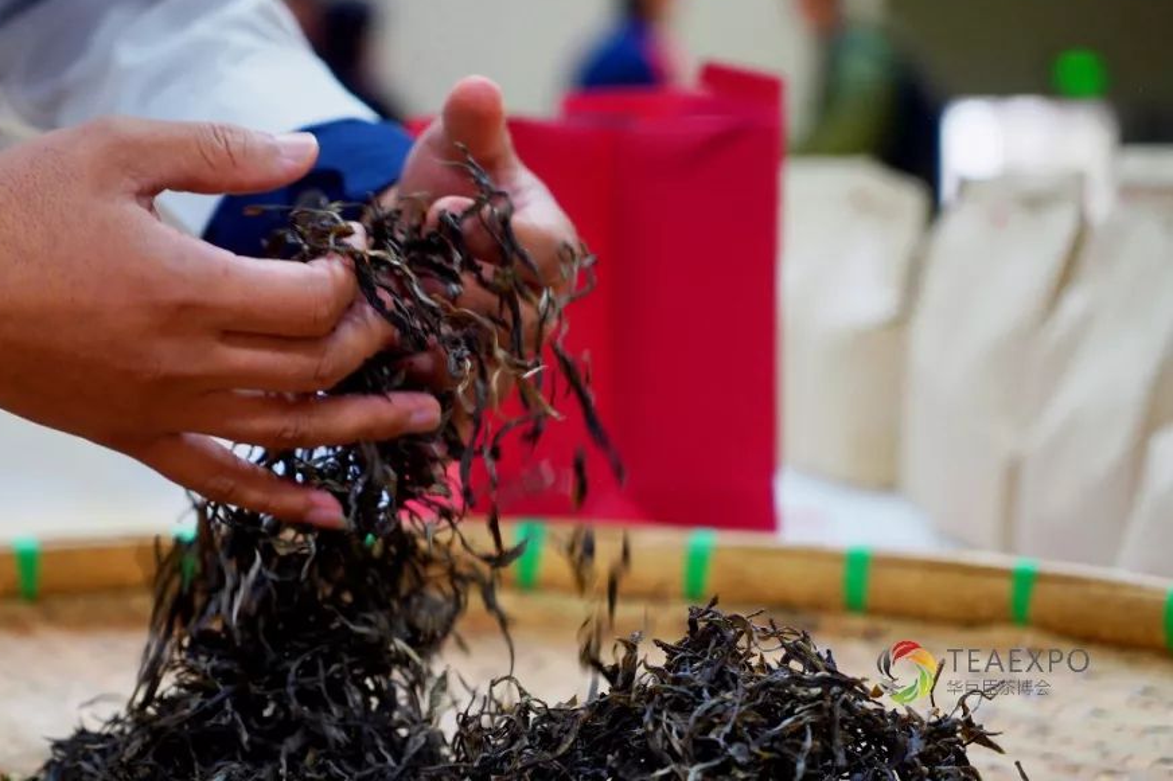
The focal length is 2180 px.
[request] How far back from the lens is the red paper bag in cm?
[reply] I'd say 137 cm.
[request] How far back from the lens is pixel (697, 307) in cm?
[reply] About 137 cm.
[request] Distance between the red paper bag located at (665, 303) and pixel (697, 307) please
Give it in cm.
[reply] ~2 cm
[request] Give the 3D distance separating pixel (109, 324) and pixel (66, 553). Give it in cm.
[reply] Looks like 44 cm.
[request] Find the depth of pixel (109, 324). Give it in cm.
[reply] Approximately 67 cm.
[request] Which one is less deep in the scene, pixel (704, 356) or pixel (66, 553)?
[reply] The closer one is pixel (66, 553).
